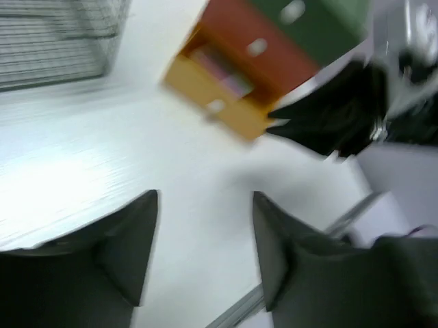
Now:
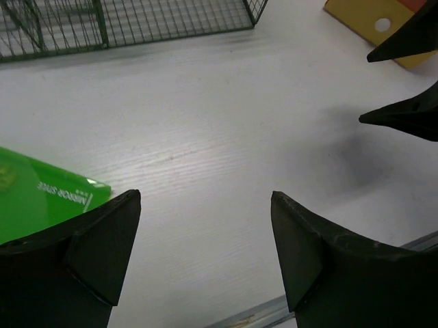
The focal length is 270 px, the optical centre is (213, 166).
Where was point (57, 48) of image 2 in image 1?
out of view
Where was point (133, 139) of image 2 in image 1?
out of view
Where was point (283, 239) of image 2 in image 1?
on the gripper
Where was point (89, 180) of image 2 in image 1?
out of view
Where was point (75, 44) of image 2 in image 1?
out of view
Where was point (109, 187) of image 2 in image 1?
out of view
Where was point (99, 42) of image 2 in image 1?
out of view
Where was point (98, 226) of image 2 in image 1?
on the gripper
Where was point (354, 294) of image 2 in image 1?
on the gripper
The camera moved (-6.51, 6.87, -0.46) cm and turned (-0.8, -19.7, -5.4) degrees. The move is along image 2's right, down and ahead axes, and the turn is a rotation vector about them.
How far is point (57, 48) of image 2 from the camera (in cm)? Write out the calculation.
Same point in image 1: out of view, so can't triangulate
Depth by eye ≈ 34.4 cm
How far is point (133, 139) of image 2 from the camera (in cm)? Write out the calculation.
Same point in image 1: out of view, so can't triangulate
Depth by eye ≈ 33.6 cm
